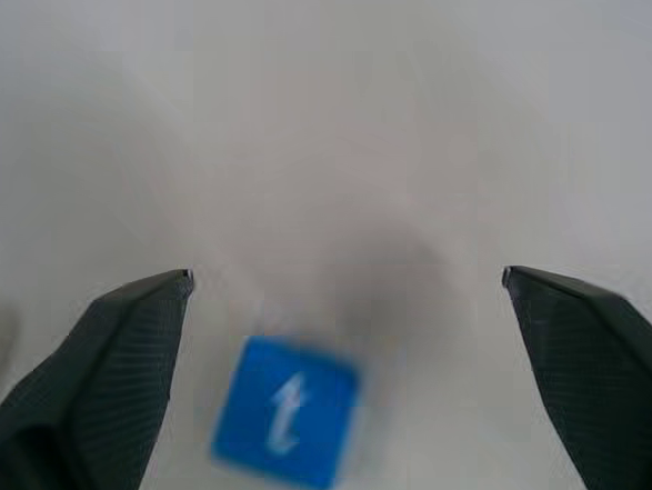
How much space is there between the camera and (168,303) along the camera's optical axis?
0.289 feet

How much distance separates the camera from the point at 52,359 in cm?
6.2

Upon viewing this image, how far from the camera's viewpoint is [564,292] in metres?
0.077

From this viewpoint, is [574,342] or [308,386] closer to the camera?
[574,342]

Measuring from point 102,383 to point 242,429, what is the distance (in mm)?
56

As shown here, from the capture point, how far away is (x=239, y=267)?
0.140 meters

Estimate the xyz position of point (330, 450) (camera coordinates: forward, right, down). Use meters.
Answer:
(0.107, 0.001, 0.051)

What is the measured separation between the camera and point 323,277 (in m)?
0.138

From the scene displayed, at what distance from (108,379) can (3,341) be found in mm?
106

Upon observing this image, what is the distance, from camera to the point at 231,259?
0.463 feet

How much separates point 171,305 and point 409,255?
0.075 m

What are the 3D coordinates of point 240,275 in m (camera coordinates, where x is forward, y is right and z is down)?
(0.139, -0.027, 0.010)

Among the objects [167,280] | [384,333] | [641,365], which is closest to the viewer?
[641,365]

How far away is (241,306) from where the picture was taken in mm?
135

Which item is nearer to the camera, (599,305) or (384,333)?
(599,305)

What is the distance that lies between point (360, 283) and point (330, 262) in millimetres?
12

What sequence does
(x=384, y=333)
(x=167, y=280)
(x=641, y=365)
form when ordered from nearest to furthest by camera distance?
(x=641, y=365)
(x=167, y=280)
(x=384, y=333)

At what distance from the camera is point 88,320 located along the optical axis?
0.070 metres

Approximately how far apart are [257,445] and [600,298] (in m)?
0.083

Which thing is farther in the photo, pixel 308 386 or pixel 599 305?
pixel 308 386

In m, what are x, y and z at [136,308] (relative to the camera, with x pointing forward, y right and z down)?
(0.073, -0.032, 0.011)

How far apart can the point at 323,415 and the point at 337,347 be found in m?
0.023

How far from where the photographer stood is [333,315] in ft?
0.435
